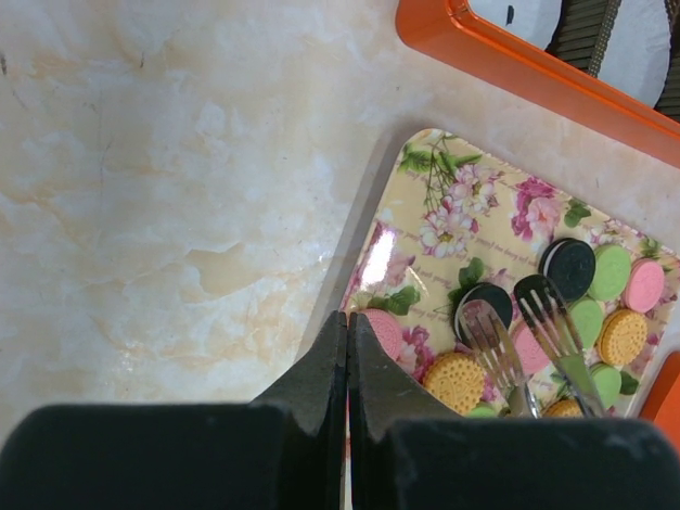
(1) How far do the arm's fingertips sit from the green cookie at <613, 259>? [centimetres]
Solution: It's 29.5 centimetres.
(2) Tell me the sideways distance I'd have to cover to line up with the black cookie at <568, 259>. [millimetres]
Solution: Should be 158 millimetres right.
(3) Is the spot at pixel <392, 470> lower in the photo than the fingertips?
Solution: Yes.
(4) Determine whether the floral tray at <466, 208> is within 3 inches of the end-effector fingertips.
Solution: no
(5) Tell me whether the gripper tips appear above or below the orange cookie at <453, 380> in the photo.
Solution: The gripper tips appear above the orange cookie at <453, 380> in the photo.
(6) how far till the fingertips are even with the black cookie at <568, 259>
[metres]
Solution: 0.136 metres more.
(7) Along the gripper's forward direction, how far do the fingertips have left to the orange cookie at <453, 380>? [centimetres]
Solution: About 6.2 centimetres.
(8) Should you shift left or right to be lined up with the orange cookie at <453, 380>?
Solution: I'm going with right.
